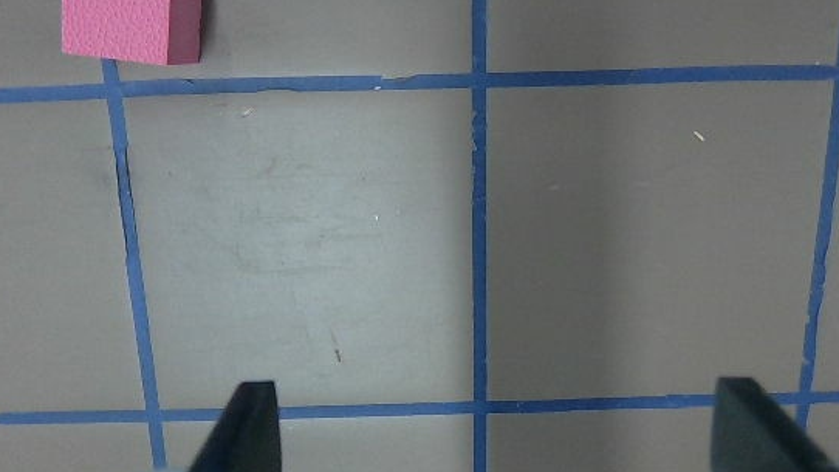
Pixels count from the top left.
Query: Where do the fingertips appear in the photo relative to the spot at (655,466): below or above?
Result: Above.
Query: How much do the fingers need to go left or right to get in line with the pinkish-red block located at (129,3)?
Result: 194 mm to the left.
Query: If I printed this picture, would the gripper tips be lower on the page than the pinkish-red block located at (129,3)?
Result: Yes.
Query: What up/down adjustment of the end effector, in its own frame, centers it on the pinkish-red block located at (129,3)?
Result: 103 mm up.
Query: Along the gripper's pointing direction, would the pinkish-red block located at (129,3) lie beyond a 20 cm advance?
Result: Yes.
